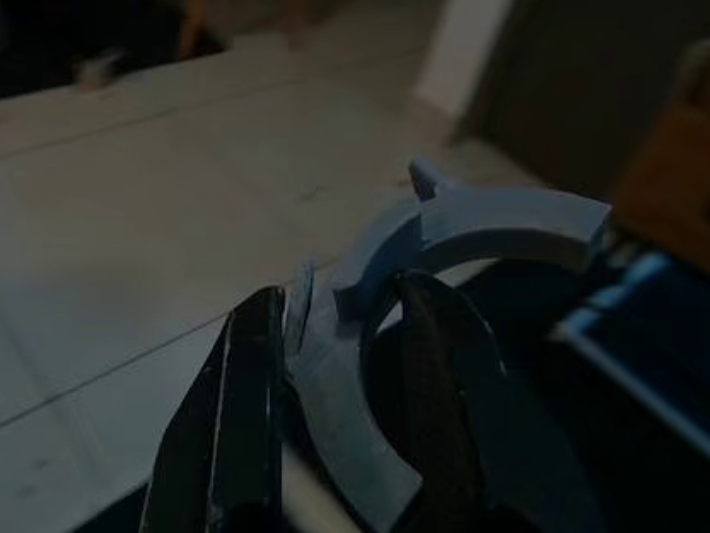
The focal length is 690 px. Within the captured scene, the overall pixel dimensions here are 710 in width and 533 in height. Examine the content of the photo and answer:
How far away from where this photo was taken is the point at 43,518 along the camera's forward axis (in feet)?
2.608

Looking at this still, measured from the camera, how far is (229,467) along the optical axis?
0.071 metres

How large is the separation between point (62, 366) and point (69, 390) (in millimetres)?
37

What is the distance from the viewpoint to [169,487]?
0.072m

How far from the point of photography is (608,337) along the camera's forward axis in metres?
1.242

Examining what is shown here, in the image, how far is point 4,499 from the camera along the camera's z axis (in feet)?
2.591

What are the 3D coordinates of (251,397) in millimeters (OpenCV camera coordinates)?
(-12, 15, 82)

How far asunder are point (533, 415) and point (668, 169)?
30.73 inches

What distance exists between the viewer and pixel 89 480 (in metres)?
0.833

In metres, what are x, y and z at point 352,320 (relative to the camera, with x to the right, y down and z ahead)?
(-0.001, 0.008, 0.104)

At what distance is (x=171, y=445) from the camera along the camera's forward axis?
3.54 inches

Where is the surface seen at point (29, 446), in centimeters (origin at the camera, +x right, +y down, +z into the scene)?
(-39.4, 21.8, 83.1)

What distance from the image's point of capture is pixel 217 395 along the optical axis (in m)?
0.082

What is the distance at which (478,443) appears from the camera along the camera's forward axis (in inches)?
2.96
